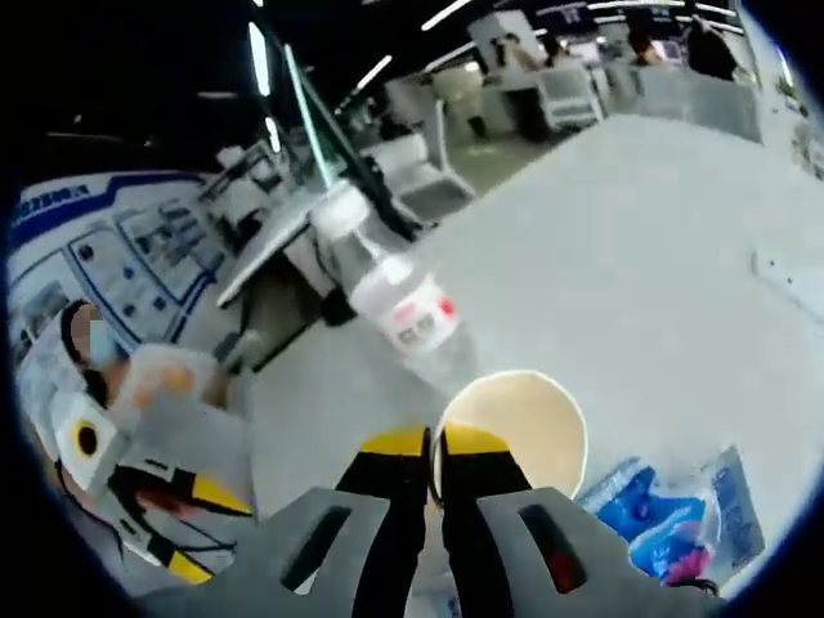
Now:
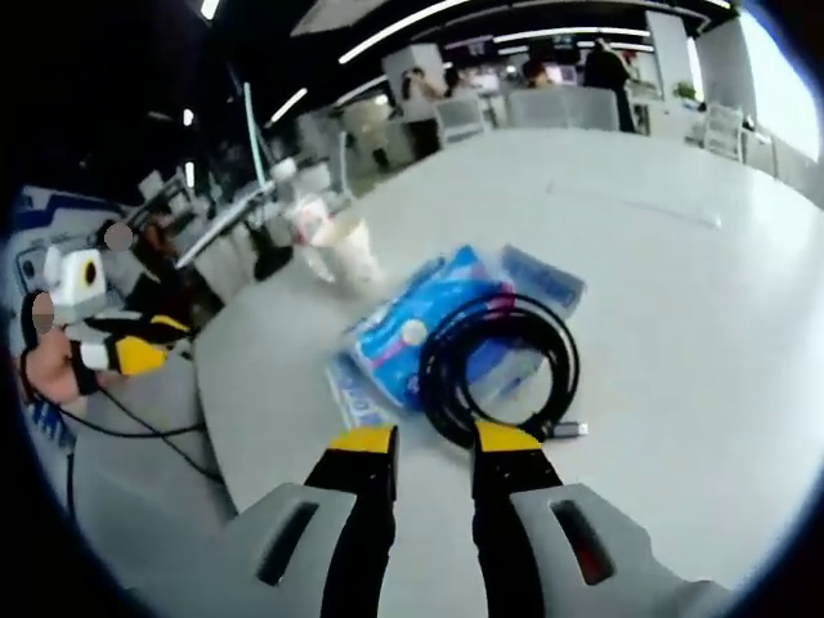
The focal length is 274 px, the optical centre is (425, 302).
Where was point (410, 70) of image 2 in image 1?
[501, 36]
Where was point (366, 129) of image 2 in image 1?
[459, 96]
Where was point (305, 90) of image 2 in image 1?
[390, 57]
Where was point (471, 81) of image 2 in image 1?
[571, 50]
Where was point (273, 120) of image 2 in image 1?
[359, 87]
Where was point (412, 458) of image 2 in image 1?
out of view
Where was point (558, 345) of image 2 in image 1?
out of view
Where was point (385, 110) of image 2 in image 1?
[478, 77]
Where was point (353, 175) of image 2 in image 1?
[451, 144]
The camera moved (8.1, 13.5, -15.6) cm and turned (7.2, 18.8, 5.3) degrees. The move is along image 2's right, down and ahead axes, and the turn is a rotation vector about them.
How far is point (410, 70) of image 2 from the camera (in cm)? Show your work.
Match in image 1: (501, 36)
Lens distortion: too large to triangulate
Depth ≈ 240.6 cm
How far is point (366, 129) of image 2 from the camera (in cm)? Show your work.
Match in image 1: (459, 96)
Lens distortion: too large to triangulate
Depth ≈ 358.5 cm
